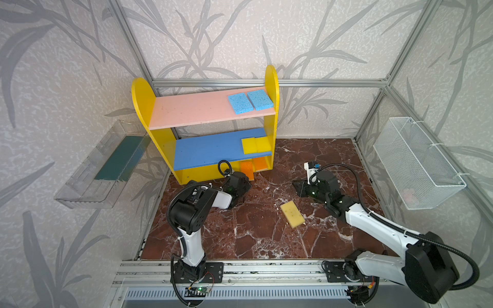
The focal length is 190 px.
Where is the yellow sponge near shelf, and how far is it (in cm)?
(263, 145), 97.3 cm
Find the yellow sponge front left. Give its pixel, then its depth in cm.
(249, 145), 96.9 cm
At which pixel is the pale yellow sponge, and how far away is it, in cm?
(291, 211), 89.9 cm
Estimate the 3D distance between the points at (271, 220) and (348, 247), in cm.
35.1
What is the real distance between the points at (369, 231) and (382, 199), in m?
0.59
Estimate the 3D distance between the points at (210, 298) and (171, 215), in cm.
42.2
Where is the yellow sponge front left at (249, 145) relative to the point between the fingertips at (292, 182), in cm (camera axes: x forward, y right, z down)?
12.4, -19.8, -16.7
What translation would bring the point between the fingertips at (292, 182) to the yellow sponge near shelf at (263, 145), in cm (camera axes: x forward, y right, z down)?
12.8, -12.8, -16.9
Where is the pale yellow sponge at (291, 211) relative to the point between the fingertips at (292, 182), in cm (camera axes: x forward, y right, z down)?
5.4, 0.2, 15.0
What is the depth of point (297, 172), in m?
1.07
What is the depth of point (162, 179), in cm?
108.9
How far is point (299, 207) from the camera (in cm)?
93.7
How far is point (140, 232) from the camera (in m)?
0.90
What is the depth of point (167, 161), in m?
0.85
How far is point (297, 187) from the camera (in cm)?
82.7
